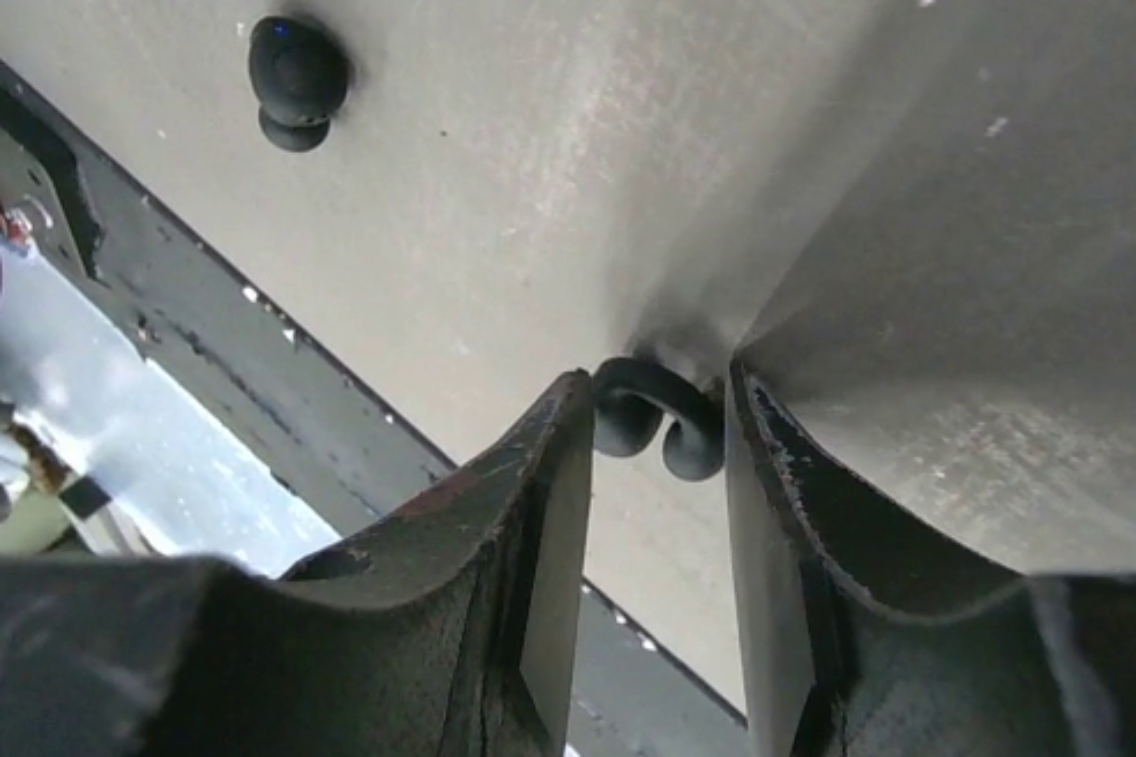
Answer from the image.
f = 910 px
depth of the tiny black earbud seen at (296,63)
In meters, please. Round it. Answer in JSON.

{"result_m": 0.15}

